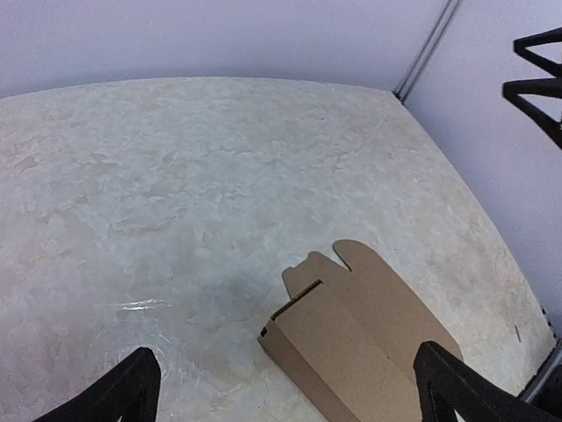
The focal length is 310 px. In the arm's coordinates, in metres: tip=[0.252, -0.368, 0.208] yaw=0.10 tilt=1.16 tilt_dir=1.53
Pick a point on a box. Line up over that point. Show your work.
Box: at (348, 334)
Where the gripper would land: (219, 401)
Error right in the picture: about 0.086 m
Error up in the picture: about 0.047 m
Picture right, in the arm's axes = (cos(yaw), sin(yaw)) = (cos(0.10), sin(0.10)) = (0.995, 0.100)
Picture up, in the arm's axes = (-sin(yaw), cos(yaw)) = (-0.100, 0.995)
Move = error right * picture right + error up * picture up = 0.086 * (0.995, 0.100) + 0.047 * (-0.100, 0.995) = (0.081, 0.055) m
Target = tip + move = (0.252, -0.368) + (0.081, 0.055) = (0.333, -0.313) m
Length of the move = sqrt(0.081^2 + 0.055^2) = 0.098 m
Lined up to begin with (within 0.02 m)? 0.098 >= 0.02, so no
